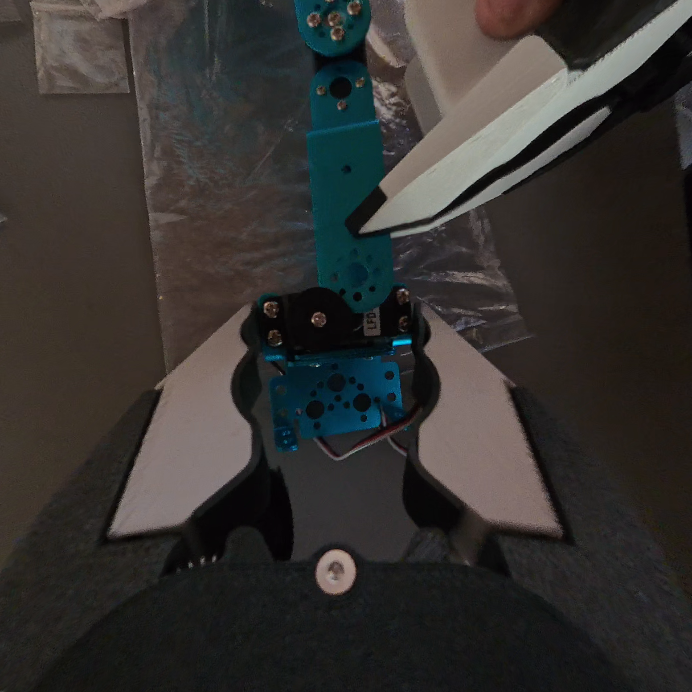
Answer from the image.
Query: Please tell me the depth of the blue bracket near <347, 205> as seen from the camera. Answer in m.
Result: 0.119 m
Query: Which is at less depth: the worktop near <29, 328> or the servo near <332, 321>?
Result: the servo
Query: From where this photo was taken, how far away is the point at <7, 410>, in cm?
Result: 14.1 cm
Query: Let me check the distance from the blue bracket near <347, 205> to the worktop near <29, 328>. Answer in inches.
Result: 5.6 in
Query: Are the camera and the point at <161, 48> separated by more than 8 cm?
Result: yes
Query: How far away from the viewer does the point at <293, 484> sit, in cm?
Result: 15.7 cm
